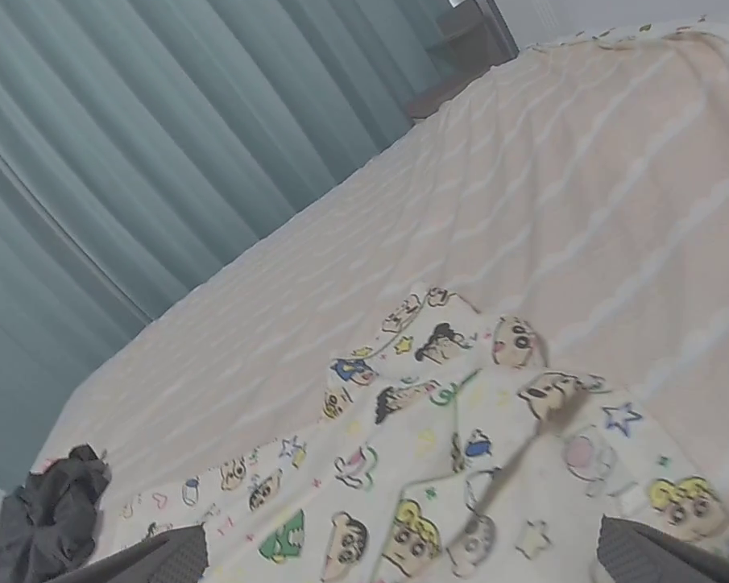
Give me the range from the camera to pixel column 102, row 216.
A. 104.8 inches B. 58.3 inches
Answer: B
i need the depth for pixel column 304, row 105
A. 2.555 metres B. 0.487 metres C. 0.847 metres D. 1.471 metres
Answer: D
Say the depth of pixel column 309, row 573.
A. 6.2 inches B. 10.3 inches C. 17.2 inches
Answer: B
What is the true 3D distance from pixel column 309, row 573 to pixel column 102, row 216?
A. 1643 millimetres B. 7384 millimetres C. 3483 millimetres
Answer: A
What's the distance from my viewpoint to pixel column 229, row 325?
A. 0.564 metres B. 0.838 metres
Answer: B
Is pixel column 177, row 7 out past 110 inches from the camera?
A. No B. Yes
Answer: A
